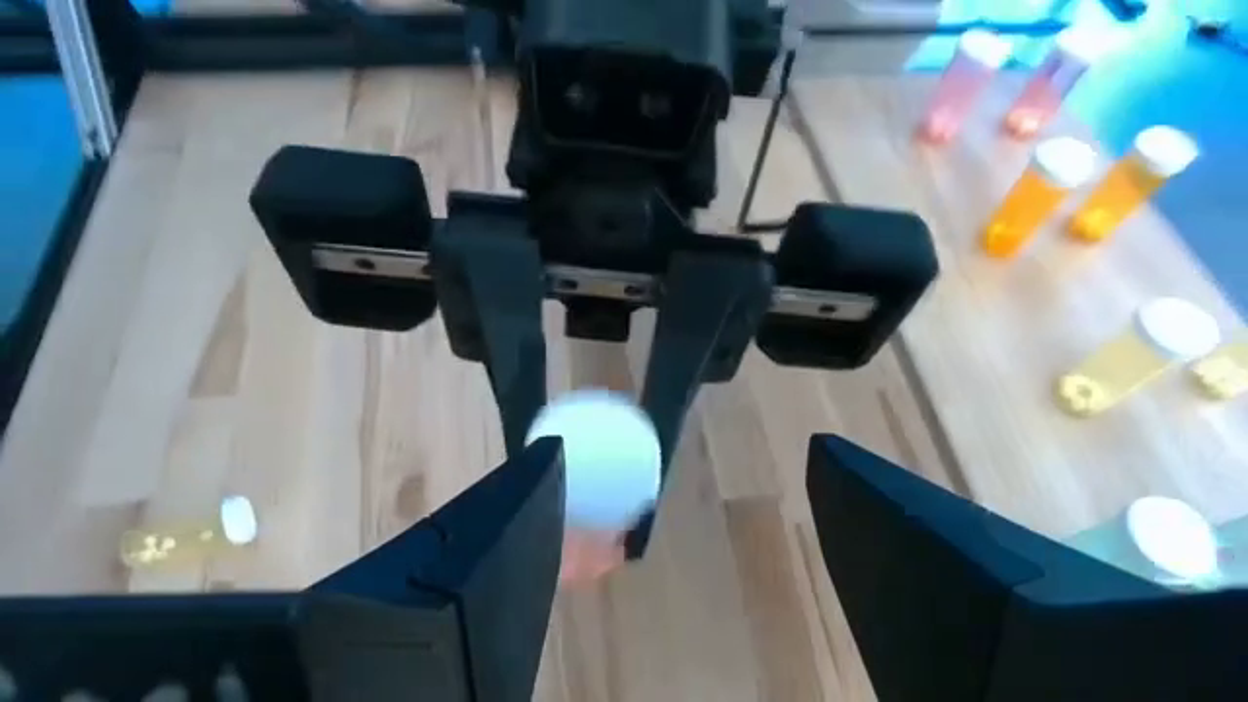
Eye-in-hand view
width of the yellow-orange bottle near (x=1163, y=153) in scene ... 24 mm.
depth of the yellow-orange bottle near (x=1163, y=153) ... 316 mm.
